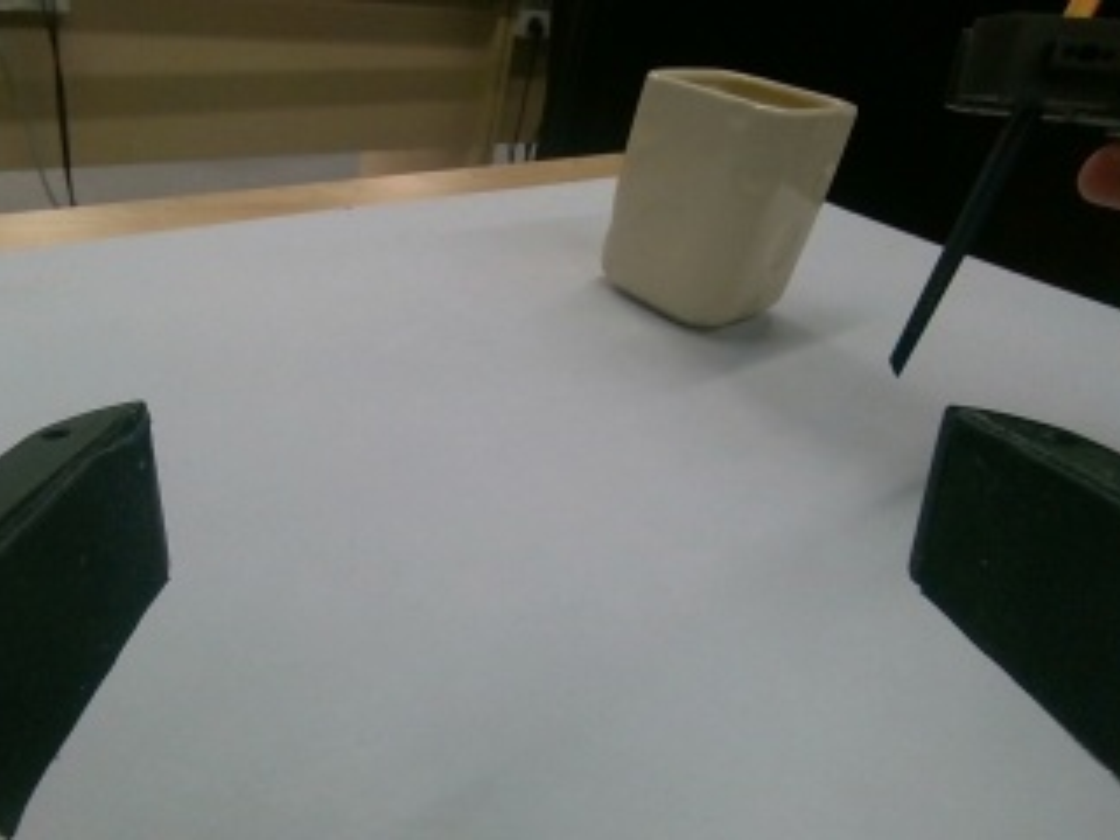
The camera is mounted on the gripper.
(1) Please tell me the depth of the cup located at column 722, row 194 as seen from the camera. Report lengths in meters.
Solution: 0.343
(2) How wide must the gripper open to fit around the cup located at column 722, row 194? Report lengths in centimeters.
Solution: 9.7
